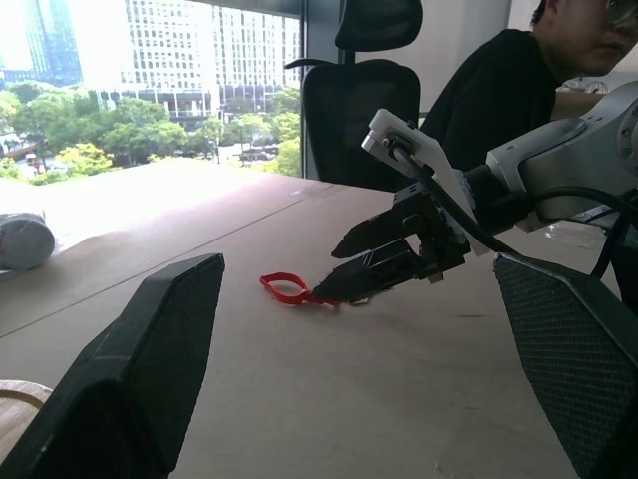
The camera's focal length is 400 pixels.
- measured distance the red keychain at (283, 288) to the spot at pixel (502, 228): 189mm
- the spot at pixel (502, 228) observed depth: 253mm
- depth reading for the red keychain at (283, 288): 355mm
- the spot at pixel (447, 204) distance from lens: 212mm
